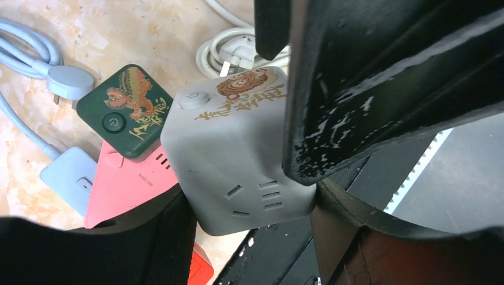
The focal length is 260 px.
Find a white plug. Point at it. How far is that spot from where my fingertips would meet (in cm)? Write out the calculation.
Where the fingertips would meet: at (256, 176), depth ≈ 14.9 cm
White plug: at (67, 175), depth ≈ 24.3 cm
Ahead = object depth − fingertip depth = 24.3 − 14.9 = 9.4 cm
Right of the fingertips ≈ -18.1 cm
Down from the fingertips ≈ 1.2 cm
Total distance = √(ahead² + right² + down²) = √(9.4² + (-18.1)² + 1.2²) = 20.4 cm
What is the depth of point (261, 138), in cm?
9.1
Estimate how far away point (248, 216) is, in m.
0.111
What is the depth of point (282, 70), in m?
0.120
